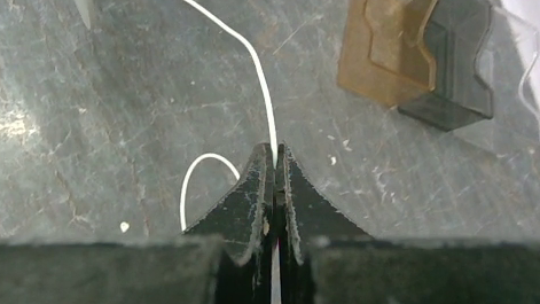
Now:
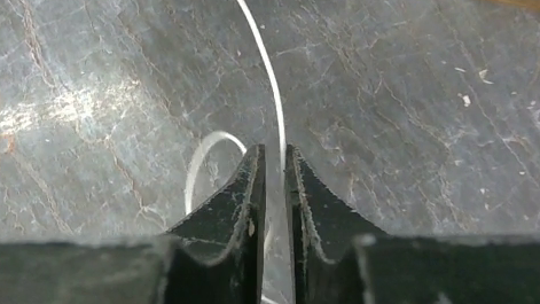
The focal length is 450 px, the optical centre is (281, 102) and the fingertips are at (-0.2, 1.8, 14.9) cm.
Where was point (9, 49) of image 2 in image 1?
out of view
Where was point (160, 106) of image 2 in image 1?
[102, 133]
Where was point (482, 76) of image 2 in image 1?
[345, 144]
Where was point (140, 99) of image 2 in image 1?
[85, 124]
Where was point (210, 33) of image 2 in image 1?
[150, 81]
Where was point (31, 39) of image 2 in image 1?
out of view
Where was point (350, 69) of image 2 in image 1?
[254, 125]
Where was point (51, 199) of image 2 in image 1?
out of view
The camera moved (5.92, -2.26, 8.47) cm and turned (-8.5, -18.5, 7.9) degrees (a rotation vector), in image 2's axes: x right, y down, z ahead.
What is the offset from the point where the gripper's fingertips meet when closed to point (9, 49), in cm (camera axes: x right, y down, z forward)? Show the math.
Same point in image 1: out of view, so can't triangulate
Estimated depth ≈ 30.2 cm
Right of the camera ≈ -18.5 cm
Down from the camera ≈ -3.6 cm
Offset = (right, down, depth) - fingertips = (-18.5, -3.6, 30.2) - (-0.2, 1.8, 14.9) = (-18.3, -5.4, 15.3) cm
If I closed now, would that point be between the fingertips? no
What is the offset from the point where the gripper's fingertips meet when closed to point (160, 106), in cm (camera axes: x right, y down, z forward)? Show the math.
Same point in image 1: (102, 133)
Lens distortion: small
With the camera's turn undone = (102, 133) rotated by (8.5, 18.5, -7.9) degrees = (257, 79)
Disparity in x = 257 - 160 = 97 px
Pixels from centre = 257 - 281 = -24 px
Depth = (focal length · move right - pixels from centre · move ahead) / disparity = (450 · 5.92 - (-24) · 8.47) / 97 = (2664 - (-203.28)) / 97 = 2867.28 / 97 = 29.6 cm
Right of the camera = (x - centre x) · depth / focal length = (160 - 281) · 29.6 / 450 = -8.0 cm
Down from the camera = (y - centre y) · depth / focal length = (106 - 102) · 29.6 / 450 = 0.3 cm
Offset = (right, down, depth) - fingertips = (-8.0, 0.3, 29.6) - (-0.2, 1.8, 14.9) = (-7.8, -1.5, 14.7) cm
If I closed now, would that point be between the fingertips? no
